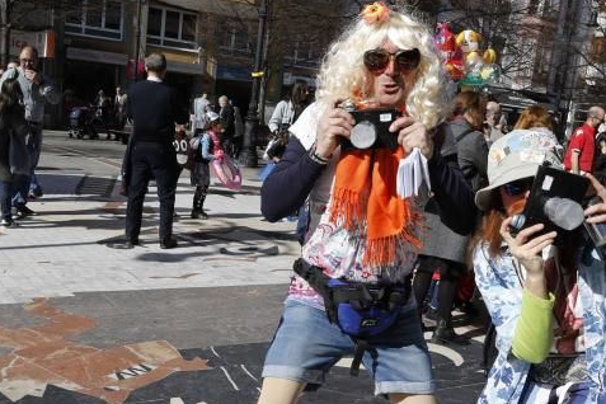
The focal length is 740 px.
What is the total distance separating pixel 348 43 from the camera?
2.66 m

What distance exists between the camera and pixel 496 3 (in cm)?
2159

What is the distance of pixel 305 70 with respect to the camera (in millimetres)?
36464

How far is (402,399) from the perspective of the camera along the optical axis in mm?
2680

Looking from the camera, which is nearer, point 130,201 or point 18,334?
point 18,334

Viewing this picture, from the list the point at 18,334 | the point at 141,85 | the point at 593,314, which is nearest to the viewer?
the point at 593,314

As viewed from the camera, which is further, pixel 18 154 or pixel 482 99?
pixel 18 154

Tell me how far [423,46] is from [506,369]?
1118mm

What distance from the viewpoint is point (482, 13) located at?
63.6 feet

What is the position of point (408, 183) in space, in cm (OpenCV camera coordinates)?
(33, -5, 243)

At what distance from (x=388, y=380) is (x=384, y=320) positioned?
0.24 metres

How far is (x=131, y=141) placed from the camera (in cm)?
779

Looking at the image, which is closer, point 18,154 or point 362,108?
point 362,108

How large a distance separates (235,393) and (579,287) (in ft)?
8.08

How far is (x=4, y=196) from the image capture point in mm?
8231

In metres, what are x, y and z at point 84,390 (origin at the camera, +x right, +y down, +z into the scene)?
(-1.23, 1.06, 4.02)

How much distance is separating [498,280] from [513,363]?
0.28 meters

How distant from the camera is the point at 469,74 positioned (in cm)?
558

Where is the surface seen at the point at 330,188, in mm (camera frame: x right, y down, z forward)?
(92, -41, 2580)

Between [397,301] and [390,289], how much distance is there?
2.1 inches

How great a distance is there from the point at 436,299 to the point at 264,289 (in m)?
1.68

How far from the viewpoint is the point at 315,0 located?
28469mm

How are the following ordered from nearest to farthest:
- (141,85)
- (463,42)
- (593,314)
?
(593,314) < (463,42) < (141,85)
